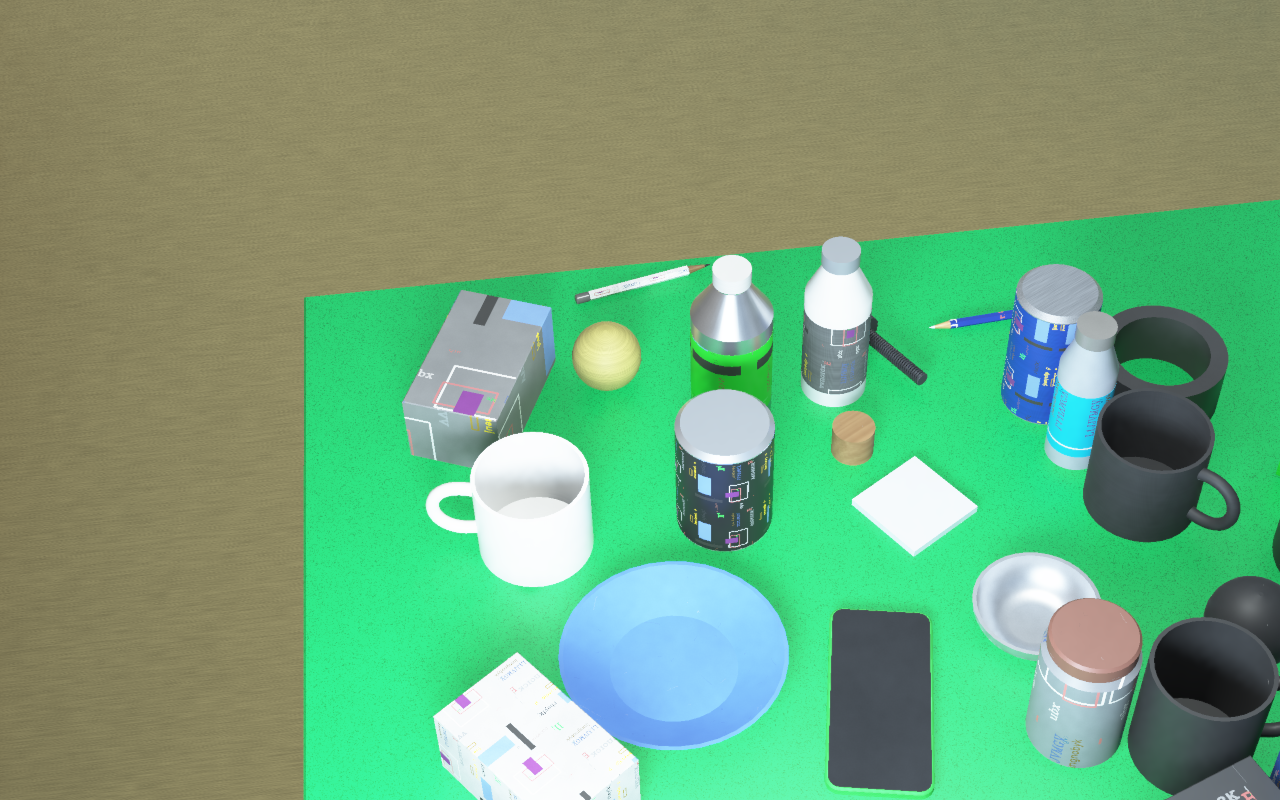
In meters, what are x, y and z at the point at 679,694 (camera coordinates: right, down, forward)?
(0.028, 0.211, 1.416)

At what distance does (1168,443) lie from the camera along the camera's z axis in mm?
1533

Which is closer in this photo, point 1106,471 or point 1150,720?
point 1150,720

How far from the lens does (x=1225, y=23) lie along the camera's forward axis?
9.668ft

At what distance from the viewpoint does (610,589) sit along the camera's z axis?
1.46 m

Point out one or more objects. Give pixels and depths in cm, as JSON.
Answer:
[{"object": "jar", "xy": [1084, 682], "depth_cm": 129.7}, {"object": "tile", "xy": [914, 506], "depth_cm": 152.6}]

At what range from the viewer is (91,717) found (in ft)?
7.09

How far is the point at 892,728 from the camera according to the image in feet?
4.55

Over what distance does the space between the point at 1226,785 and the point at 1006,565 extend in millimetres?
256

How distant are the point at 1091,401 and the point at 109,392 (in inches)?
55.96

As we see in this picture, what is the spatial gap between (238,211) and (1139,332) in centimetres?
148.3

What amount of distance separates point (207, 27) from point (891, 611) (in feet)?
6.28

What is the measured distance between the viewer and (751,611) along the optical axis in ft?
4.75

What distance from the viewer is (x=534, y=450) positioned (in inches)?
59.27

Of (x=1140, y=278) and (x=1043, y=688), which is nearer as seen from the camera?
(x=1043, y=688)

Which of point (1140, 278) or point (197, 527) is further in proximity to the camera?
point (197, 527)

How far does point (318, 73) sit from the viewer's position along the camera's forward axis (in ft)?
9.60

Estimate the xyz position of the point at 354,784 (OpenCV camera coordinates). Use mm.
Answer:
(-199, 268, 1378)
